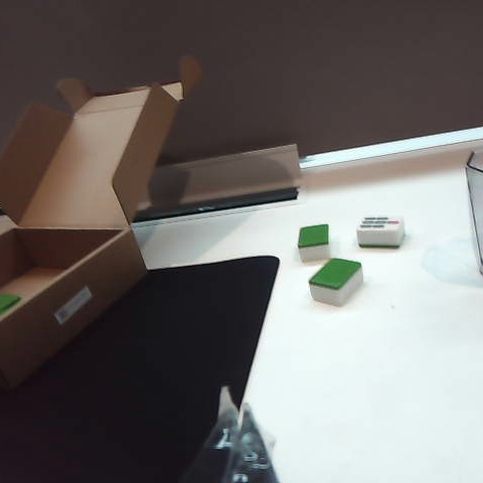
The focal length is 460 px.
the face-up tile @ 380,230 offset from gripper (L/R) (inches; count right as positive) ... 4
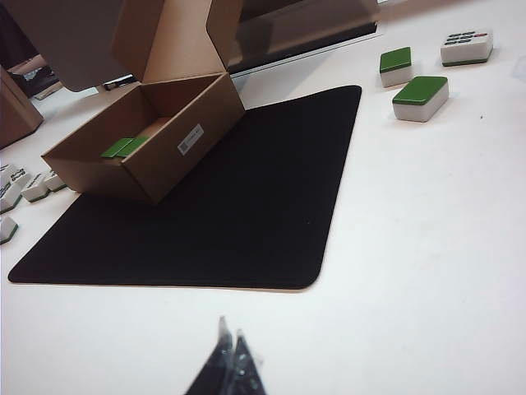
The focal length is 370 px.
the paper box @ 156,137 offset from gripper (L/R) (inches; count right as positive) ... -5
